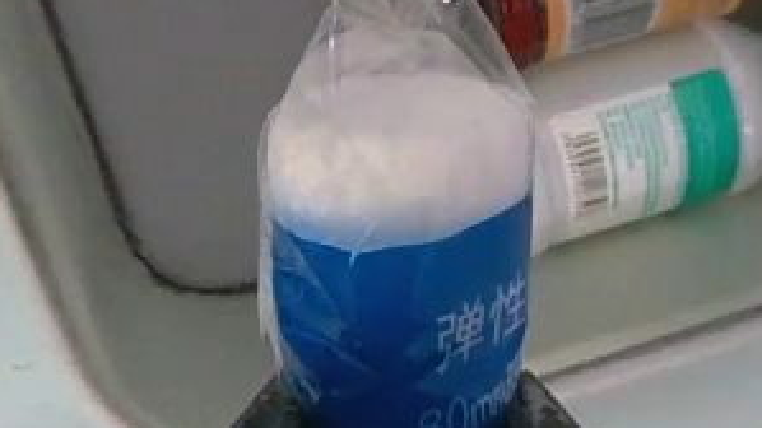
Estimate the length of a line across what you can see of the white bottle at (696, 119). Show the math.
Actual span ≈ 4.0 cm
Edge pixels: (671, 32), (719, 193)
Span in the image = √((719 − 671)² + (193 − 32)²) = 168 px
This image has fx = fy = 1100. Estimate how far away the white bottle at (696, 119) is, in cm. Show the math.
Depth = focal length × actual span / span in the image = 1100 × 4.0 / 168 = 26.2 cm
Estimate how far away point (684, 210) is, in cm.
28.0
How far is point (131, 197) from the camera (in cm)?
27.4
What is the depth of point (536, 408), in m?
0.122
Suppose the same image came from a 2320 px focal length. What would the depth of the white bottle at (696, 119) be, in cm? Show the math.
Depth = focal length × actual span / span in the image = 2320 × 4.0 / 168 = 55.2 cm
